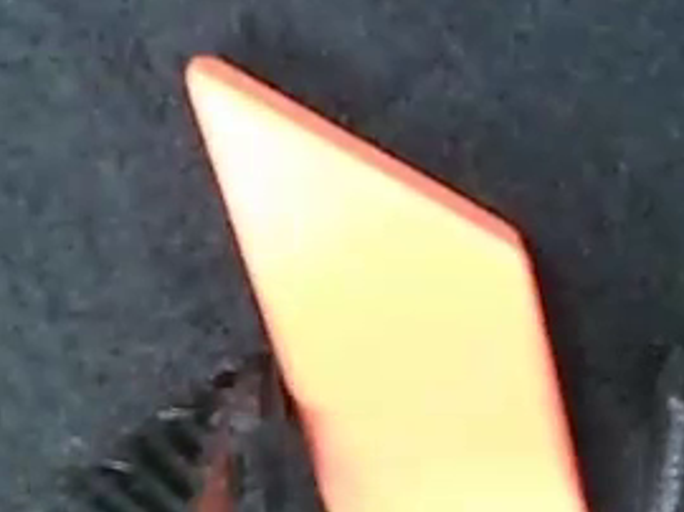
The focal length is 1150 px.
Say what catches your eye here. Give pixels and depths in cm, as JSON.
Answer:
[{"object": "flat orange parallelogram", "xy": [404, 353], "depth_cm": 12.0}]

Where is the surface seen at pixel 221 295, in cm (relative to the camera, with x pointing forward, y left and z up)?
(12.0, 1.3, -0.4)

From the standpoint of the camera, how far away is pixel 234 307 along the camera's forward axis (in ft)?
0.396

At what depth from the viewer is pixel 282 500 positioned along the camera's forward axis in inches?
5.13

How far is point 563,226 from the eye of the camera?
0.383ft

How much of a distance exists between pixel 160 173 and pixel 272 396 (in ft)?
0.087

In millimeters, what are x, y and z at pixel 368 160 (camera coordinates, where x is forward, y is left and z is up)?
(112, -3, 9)

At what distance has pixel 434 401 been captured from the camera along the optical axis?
122 mm

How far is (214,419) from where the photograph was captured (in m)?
0.115

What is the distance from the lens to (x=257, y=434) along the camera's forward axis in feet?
0.390

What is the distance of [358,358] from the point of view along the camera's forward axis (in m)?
0.120

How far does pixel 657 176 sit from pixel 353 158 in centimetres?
3.1

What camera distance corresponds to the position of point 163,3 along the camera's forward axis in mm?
108
